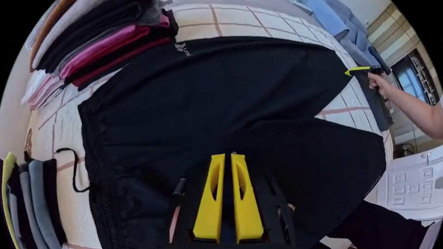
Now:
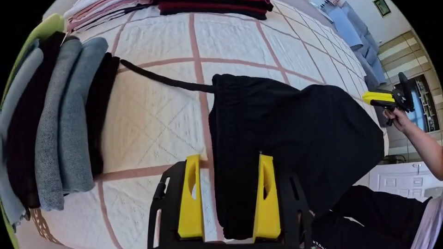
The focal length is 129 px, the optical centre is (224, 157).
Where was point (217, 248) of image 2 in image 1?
on the gripper
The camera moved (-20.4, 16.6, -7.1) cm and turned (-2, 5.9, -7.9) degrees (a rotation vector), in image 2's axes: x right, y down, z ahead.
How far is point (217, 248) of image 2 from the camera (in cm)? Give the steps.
Match in image 1: it moves with the camera, so can't triangulate
Estimated depth ≈ 5.0 cm
